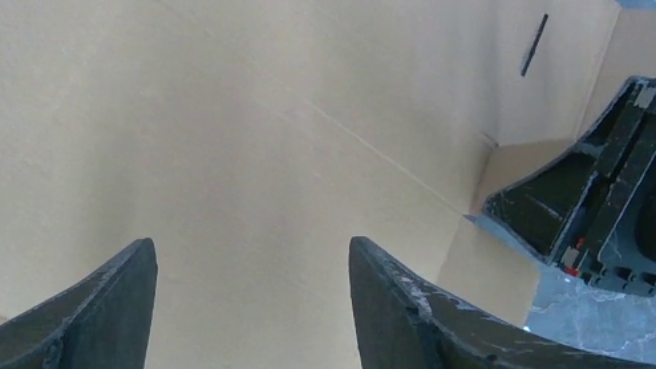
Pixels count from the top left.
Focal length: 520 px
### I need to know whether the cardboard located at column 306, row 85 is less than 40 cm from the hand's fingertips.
yes

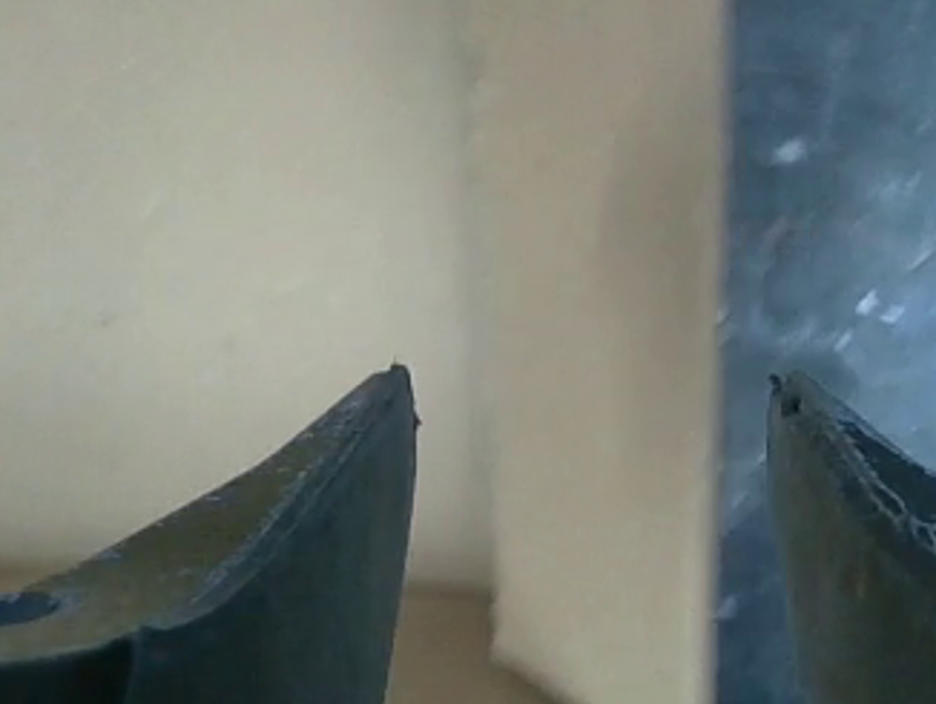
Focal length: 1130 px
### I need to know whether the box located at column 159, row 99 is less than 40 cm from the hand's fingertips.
yes

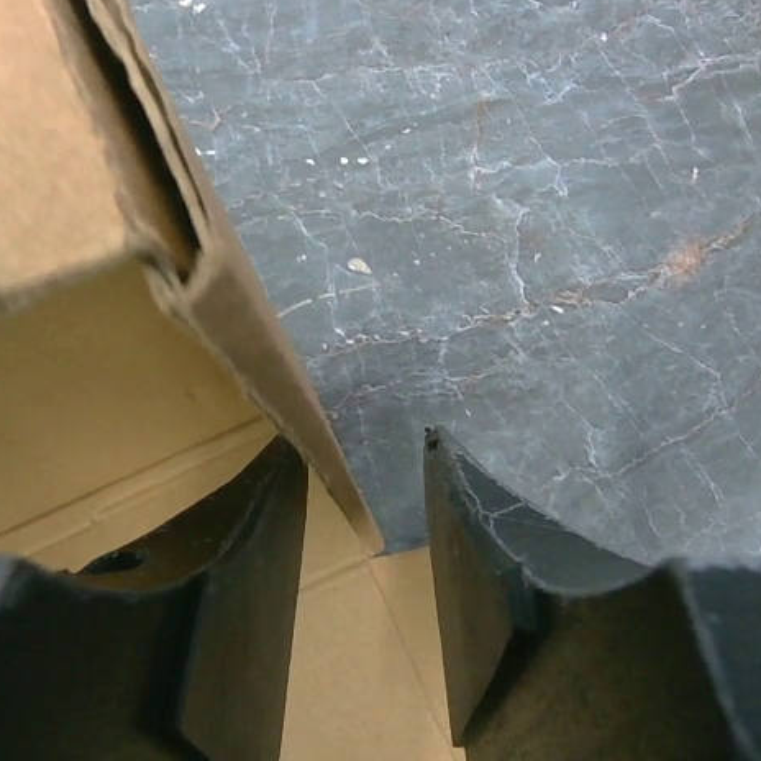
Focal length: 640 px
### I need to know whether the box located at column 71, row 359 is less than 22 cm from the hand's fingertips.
yes

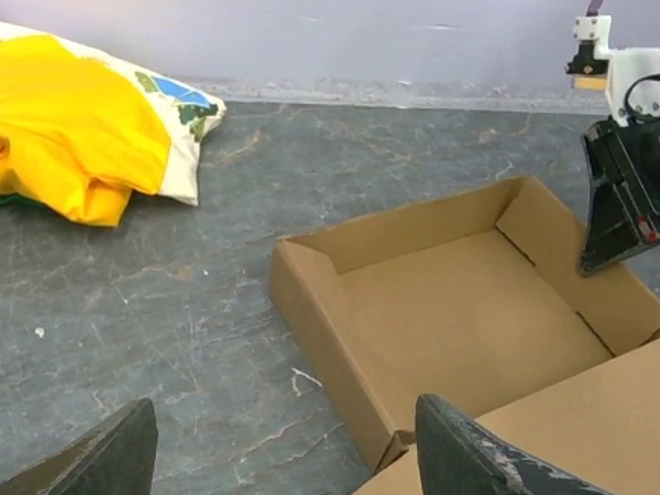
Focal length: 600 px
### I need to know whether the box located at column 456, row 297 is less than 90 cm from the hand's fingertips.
yes

